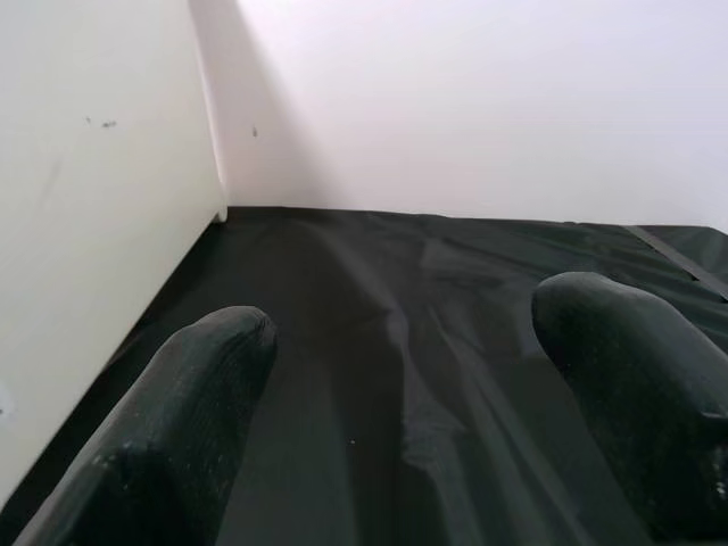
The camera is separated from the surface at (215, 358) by 0.074 m.
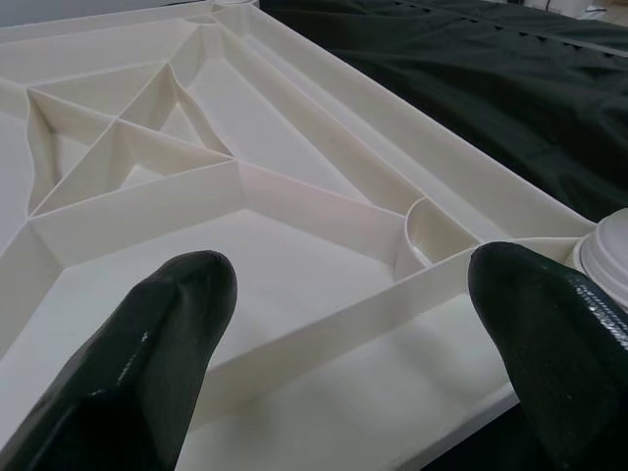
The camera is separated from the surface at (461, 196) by 0.209 m.
